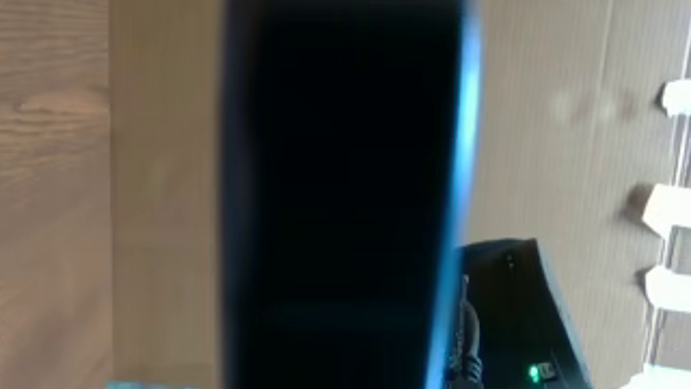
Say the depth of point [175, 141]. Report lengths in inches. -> Estimated at 37.1 inches.
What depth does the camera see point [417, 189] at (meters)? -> About 0.046 meters.
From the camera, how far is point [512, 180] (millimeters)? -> 937 millimeters from the camera.
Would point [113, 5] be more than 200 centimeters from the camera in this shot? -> No.
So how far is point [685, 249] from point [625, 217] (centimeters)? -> I get 9.0 centimeters.
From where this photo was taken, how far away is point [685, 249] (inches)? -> Around 37.5 inches.
